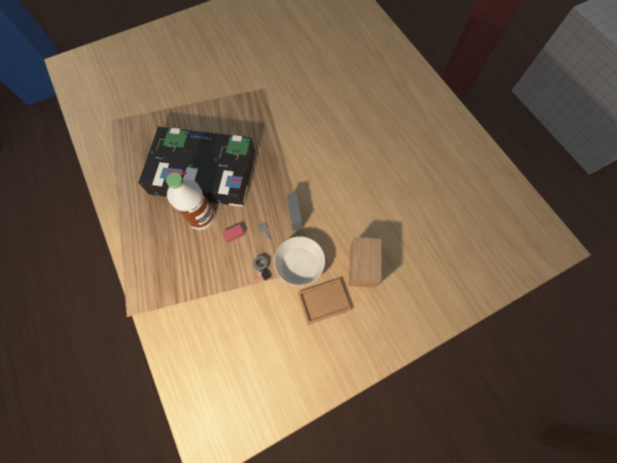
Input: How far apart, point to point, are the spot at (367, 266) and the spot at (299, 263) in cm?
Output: 16.5
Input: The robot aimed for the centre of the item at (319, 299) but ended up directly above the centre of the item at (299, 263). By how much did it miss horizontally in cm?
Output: 10.1
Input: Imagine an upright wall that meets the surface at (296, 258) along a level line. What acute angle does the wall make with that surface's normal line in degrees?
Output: 0
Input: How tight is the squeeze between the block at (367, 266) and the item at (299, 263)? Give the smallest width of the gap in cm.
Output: 5.9
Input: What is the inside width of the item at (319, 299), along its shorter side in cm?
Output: 6.4
